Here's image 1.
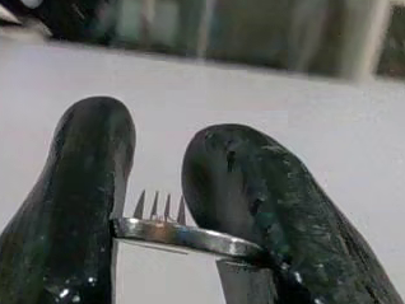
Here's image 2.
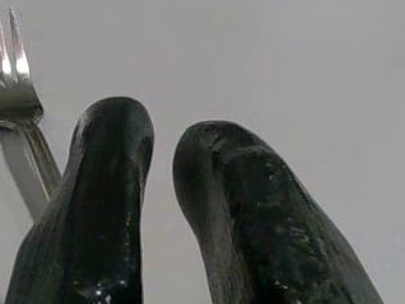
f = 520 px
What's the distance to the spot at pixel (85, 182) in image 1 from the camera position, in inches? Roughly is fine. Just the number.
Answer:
3
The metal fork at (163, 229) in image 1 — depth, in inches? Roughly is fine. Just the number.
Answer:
3
